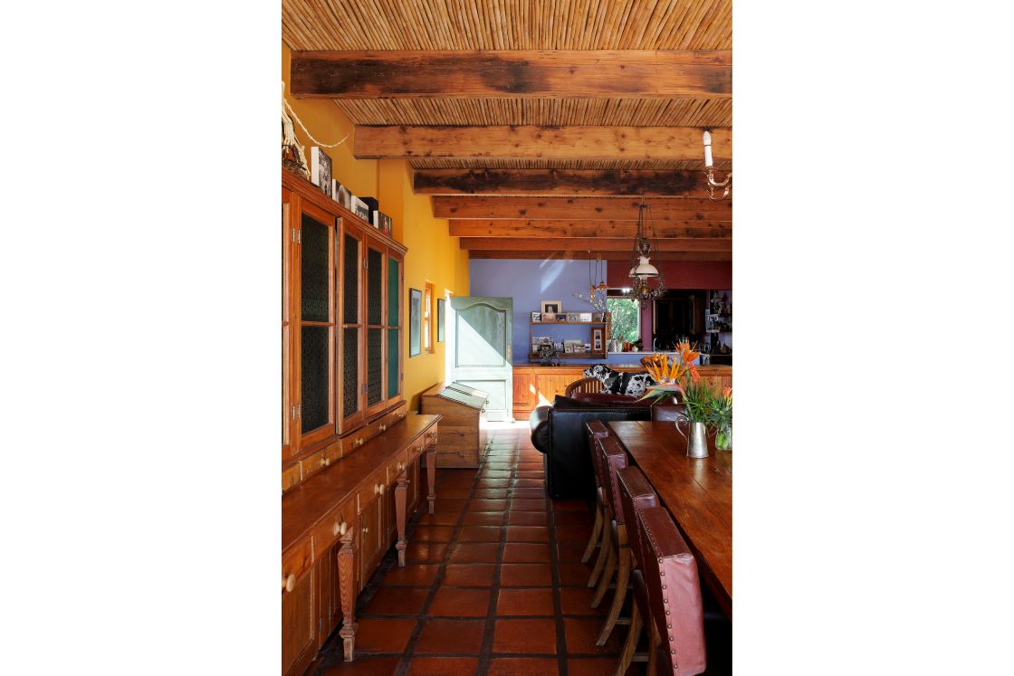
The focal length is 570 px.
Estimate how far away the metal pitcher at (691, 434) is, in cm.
281.8
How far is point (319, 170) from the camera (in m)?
2.643
